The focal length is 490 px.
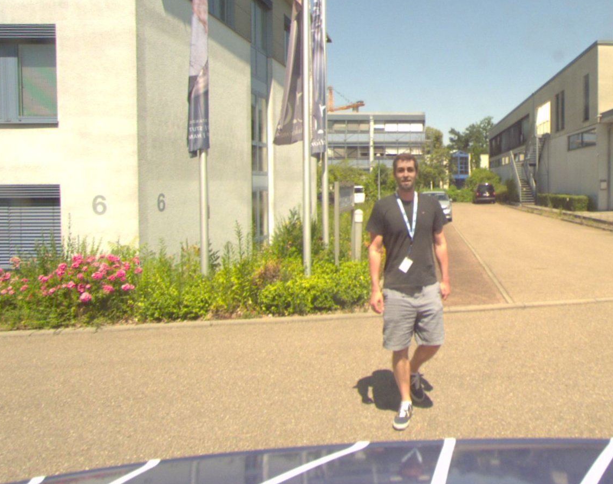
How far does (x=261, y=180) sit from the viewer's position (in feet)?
58.5

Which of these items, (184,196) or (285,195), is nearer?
(184,196)

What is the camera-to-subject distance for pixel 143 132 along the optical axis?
11390mm

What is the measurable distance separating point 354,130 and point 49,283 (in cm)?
5290

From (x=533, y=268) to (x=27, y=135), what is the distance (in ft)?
34.4

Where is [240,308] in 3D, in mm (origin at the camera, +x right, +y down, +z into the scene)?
(-756, 885, 7427)

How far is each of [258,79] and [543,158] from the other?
85.0 feet

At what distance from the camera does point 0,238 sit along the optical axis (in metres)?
12.3

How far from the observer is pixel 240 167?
15779 mm

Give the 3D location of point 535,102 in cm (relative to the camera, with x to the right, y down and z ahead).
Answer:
(1882, -1149, 3659)

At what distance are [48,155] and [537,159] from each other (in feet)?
114

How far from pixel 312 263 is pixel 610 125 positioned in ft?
72.8

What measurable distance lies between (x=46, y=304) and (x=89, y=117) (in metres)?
5.11

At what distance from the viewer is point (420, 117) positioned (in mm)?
55794

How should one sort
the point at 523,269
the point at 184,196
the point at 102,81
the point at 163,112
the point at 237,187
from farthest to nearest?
the point at 237,187 → the point at 184,196 → the point at 163,112 → the point at 102,81 → the point at 523,269

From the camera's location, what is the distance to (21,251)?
12.2m

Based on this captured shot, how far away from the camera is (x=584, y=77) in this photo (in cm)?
2442

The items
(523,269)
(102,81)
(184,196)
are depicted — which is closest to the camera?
(523,269)

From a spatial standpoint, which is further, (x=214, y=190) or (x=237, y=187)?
(x=237, y=187)

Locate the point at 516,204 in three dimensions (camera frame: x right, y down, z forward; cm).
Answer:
(1609, -274, 3506)

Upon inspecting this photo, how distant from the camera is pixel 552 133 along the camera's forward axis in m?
31.5

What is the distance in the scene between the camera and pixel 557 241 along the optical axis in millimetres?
13398
